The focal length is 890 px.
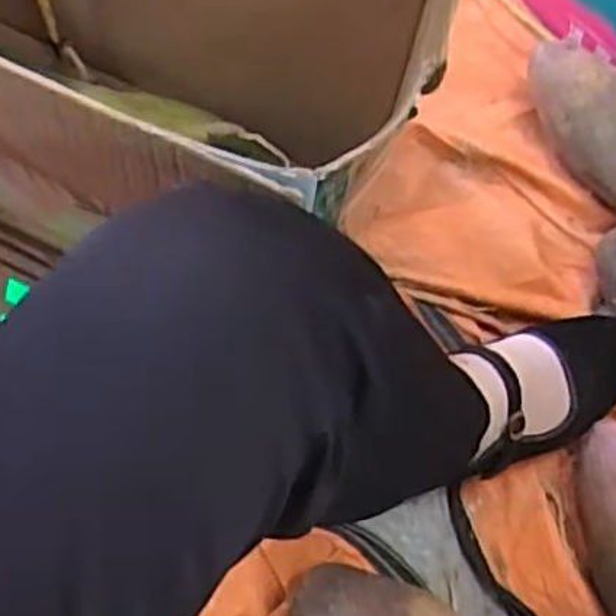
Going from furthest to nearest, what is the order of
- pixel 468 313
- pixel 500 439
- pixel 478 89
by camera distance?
pixel 478 89 → pixel 468 313 → pixel 500 439

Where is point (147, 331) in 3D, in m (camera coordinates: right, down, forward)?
(-0.053, 0.008, 0.289)

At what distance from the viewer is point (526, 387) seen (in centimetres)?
64.1

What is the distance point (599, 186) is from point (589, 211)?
20 millimetres

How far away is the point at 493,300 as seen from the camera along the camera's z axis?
2.333ft

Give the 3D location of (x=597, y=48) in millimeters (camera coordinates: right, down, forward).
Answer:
(236, -211, 779)

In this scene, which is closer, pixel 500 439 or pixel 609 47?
pixel 500 439

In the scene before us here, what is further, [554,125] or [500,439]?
[554,125]

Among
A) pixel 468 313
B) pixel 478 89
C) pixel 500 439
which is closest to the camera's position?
pixel 500 439

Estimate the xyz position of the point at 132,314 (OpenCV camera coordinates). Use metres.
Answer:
(-0.057, 0.002, 0.287)

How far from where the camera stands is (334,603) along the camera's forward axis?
568 mm

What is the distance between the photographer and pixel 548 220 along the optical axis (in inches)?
29.58

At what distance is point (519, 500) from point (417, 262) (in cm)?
20.5

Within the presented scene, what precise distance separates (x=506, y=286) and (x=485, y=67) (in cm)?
19.5

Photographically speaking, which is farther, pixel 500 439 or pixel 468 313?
pixel 468 313

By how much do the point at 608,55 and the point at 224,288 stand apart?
59.8cm

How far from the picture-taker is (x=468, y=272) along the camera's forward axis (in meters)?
0.723

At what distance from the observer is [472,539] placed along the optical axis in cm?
66.3

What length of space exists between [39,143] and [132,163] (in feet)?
0.174

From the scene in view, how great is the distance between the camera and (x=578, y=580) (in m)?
0.644

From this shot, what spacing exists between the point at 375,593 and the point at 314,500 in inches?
11.76

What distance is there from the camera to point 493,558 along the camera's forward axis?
662 mm

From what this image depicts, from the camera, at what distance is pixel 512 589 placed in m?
0.652
